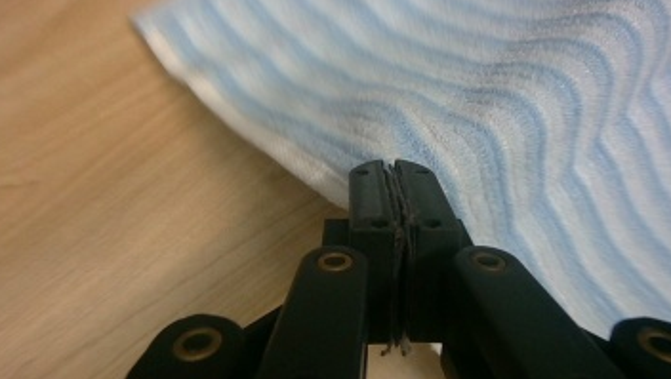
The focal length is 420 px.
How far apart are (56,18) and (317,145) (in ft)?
0.426

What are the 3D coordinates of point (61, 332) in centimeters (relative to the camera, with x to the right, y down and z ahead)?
(-9.3, 4.9, 14.4)

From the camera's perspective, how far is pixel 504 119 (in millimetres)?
159

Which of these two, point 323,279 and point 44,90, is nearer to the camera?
point 323,279

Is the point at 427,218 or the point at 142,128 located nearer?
the point at 427,218

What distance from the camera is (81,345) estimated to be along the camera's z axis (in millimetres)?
143

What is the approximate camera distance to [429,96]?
17.3cm

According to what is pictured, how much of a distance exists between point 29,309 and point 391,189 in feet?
0.434

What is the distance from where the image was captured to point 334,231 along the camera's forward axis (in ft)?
0.305

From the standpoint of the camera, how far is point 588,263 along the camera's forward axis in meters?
0.162

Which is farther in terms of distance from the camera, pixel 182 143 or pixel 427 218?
pixel 182 143

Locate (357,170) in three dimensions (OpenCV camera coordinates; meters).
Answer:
(0.006, -0.005, 0.117)

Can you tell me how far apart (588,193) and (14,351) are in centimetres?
22.1

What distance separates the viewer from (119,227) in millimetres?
156

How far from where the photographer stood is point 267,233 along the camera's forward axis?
6.24 inches

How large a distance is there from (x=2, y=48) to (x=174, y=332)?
18.0 centimetres

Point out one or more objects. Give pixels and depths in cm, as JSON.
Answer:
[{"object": "towel", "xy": [519, 98], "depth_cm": 16.2}]

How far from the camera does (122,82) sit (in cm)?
17.4
